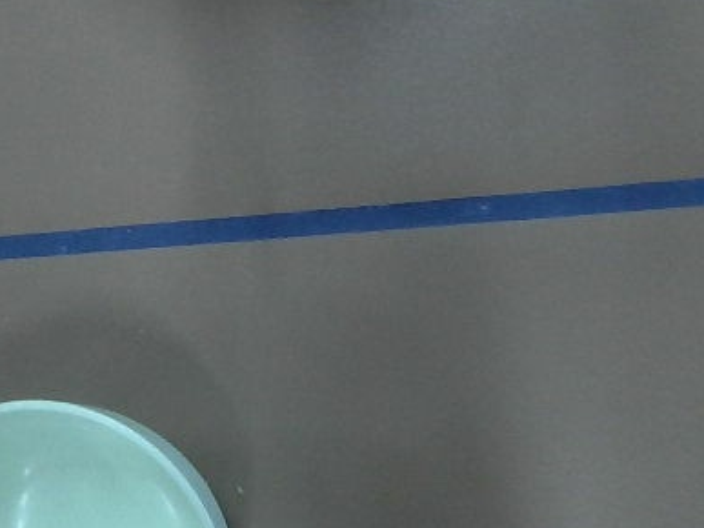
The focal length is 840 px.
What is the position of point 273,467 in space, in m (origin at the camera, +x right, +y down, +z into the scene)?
(-0.031, 0.079, 0.330)

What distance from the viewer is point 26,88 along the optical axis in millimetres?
347

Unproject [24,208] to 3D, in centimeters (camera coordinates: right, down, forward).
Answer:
(-13.6, -2.3, 34.7)

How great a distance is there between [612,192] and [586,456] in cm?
9.8

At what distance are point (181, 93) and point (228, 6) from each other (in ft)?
0.131

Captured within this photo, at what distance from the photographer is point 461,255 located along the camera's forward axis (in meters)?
0.320

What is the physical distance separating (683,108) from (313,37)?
14.1cm

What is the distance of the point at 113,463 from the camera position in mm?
332

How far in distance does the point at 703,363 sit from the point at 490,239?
0.088 m

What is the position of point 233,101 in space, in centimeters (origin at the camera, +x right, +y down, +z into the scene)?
(-4.7, -6.5, 33.4)

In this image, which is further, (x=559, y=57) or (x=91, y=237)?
(x=91, y=237)

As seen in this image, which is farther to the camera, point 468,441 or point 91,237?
point 91,237

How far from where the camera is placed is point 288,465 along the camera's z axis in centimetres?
33.0

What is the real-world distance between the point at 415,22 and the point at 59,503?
0.777 feet

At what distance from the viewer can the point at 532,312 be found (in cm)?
31.7

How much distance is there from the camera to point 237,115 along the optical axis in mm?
334

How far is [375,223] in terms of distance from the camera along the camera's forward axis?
32.5 cm

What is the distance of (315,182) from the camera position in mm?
329

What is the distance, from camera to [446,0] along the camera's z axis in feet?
1.056

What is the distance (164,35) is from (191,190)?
0.211ft
